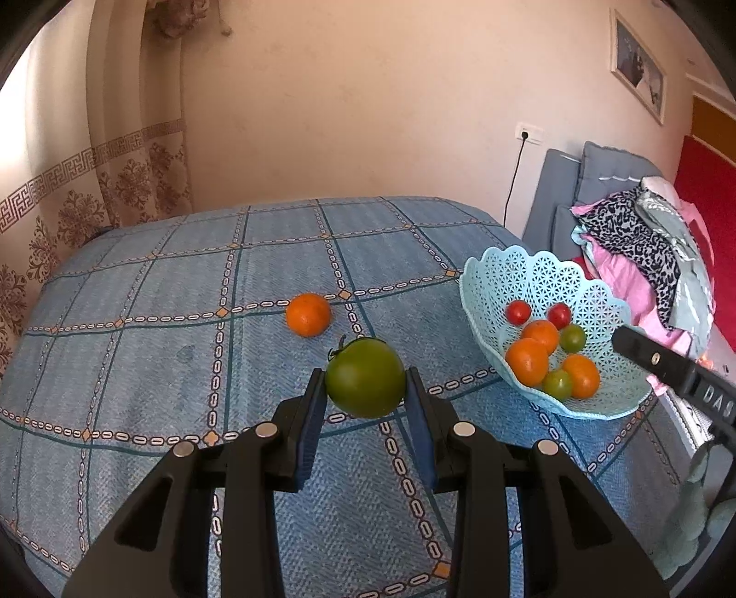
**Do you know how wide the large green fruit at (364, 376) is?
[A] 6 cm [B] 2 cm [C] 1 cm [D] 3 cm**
[D]

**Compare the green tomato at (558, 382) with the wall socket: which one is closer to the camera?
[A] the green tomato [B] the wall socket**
[A]

